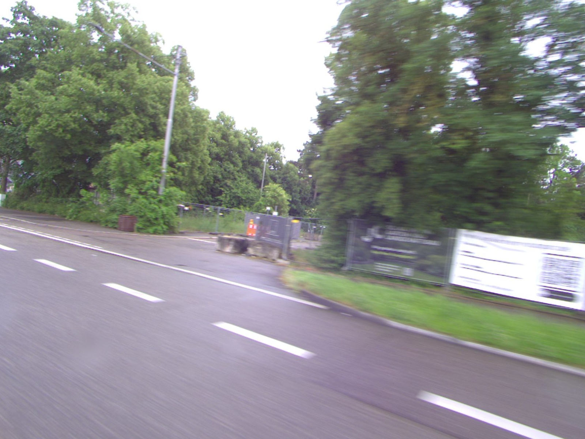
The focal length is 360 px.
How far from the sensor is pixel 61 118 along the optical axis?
2095 cm

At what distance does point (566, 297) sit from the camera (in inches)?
381

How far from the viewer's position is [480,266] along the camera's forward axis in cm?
1091

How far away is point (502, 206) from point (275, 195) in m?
36.3

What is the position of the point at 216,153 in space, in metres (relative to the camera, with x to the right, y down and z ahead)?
(-10.01, -8.42, 48.28)

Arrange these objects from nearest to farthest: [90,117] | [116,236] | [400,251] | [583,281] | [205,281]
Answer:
1. [205,281]
2. [583,281]
3. [400,251]
4. [116,236]
5. [90,117]

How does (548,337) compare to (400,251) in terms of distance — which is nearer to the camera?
(548,337)

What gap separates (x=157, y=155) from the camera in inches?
858

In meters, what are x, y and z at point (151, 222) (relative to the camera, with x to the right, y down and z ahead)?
(-8.15, 0.19, 21.16)

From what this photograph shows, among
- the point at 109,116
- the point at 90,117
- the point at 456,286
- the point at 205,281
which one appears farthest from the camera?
the point at 109,116

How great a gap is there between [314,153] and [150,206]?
10897 mm

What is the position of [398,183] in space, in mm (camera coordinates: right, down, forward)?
(3278, -1049, 11048)

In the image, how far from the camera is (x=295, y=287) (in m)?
9.14

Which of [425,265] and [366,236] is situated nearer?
[425,265]

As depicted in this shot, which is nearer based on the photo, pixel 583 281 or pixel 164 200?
pixel 583 281

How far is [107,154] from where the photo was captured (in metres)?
23.1

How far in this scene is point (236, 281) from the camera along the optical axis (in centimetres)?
943

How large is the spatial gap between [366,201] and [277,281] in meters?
3.83

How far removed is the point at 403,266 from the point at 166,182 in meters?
16.8

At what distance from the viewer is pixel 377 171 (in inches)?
498

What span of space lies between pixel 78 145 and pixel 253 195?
2583cm

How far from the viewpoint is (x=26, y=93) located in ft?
69.8

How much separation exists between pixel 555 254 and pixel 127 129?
73.8ft
